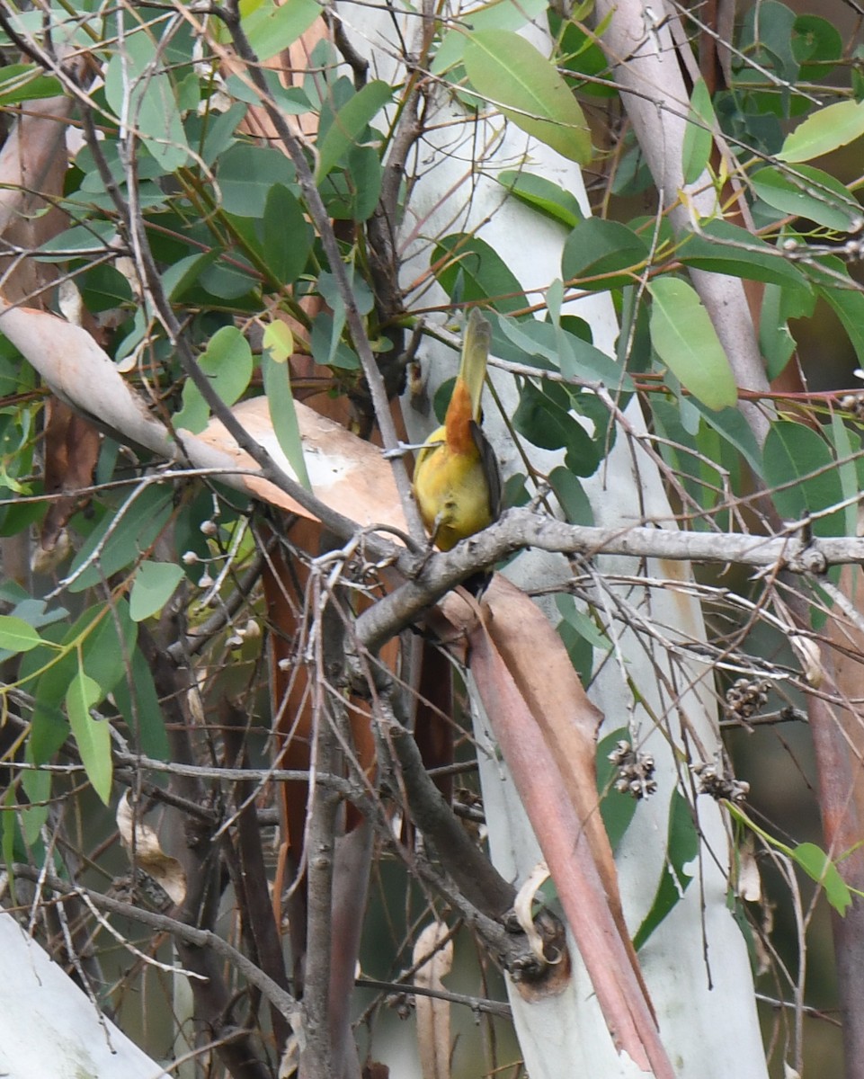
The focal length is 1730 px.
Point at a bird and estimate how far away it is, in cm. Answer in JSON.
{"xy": [460, 454], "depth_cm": 100.7}
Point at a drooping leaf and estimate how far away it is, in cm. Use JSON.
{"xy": [282, 397], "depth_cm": 84.2}
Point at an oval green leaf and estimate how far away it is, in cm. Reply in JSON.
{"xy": [690, 343], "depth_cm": 85.8}
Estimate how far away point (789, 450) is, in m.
0.934
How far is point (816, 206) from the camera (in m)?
0.897
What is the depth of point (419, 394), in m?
1.098
